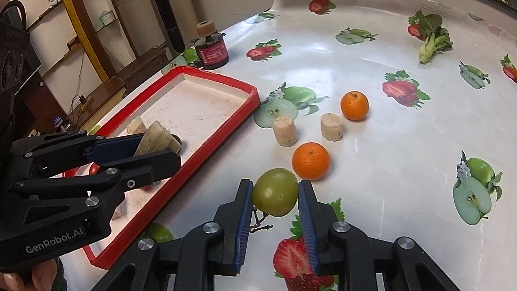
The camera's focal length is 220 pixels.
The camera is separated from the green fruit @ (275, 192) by 11.3 cm.
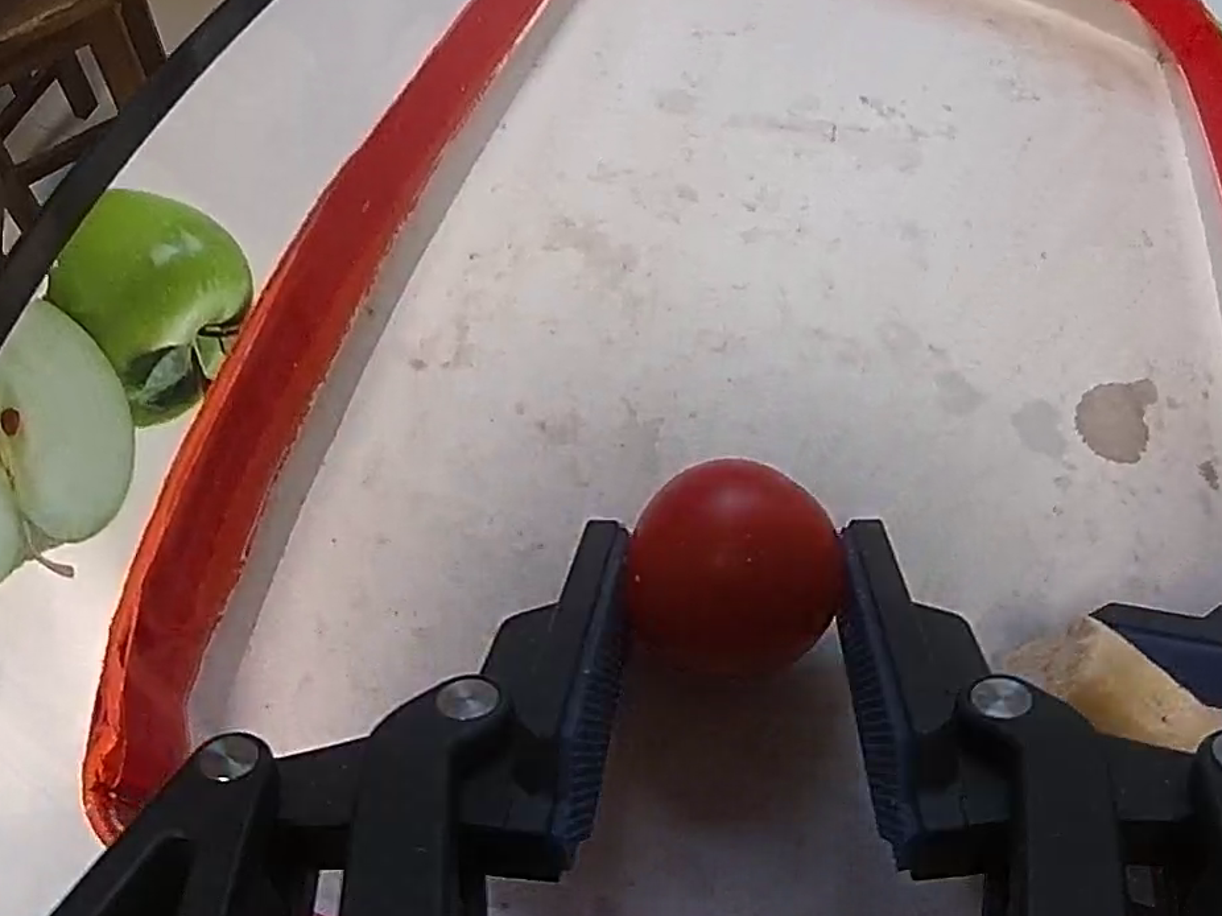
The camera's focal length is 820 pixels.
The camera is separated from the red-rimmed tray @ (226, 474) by 10.6 cm.
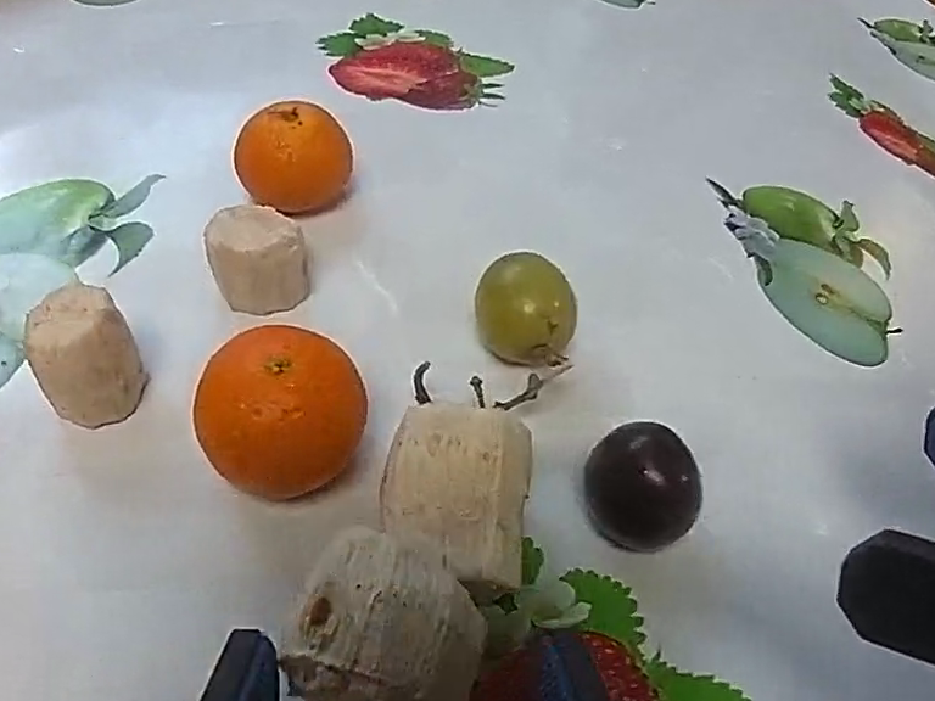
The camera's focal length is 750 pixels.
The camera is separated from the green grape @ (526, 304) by 17.5 cm.
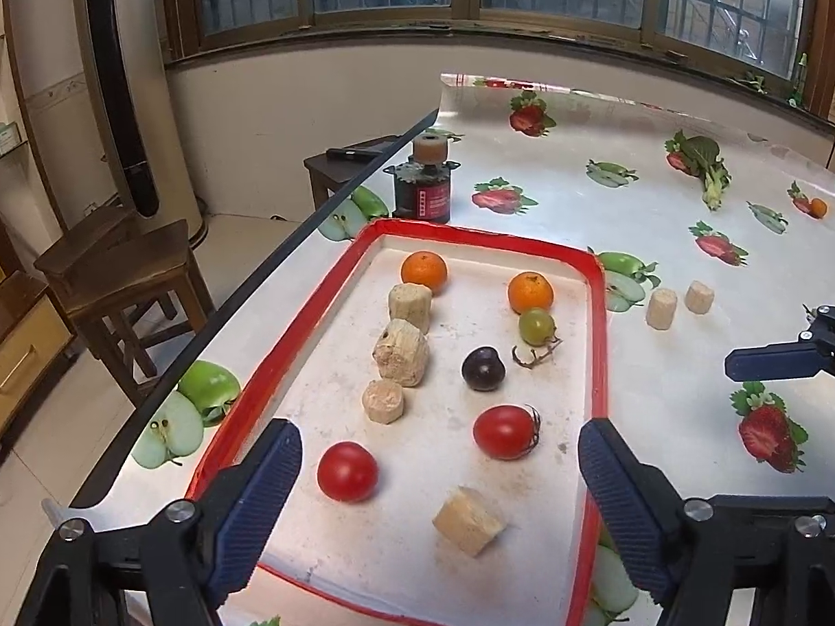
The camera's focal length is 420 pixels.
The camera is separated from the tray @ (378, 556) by 19.1 cm.
